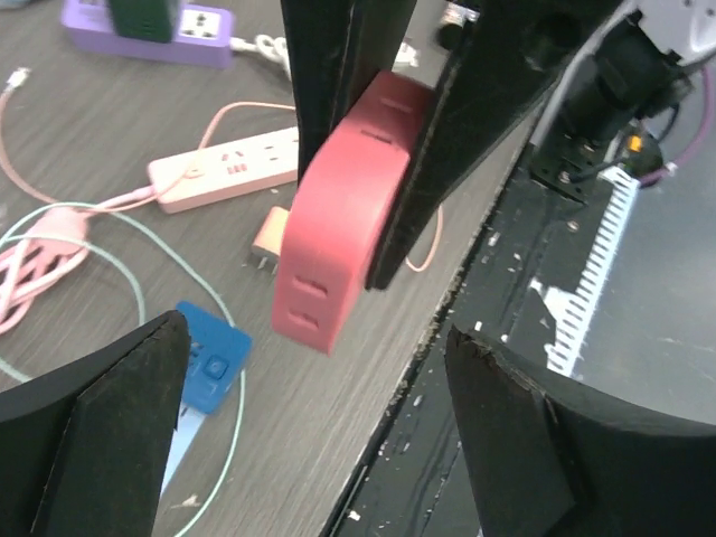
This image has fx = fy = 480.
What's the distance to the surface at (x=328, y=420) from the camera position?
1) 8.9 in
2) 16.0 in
2
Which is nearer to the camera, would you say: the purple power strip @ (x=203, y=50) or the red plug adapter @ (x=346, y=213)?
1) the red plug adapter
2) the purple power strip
1
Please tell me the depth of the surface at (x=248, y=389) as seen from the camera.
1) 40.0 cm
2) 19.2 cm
1
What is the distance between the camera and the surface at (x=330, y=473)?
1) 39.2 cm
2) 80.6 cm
1
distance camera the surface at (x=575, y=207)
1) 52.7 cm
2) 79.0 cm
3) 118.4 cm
1
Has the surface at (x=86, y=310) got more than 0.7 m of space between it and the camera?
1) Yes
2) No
2
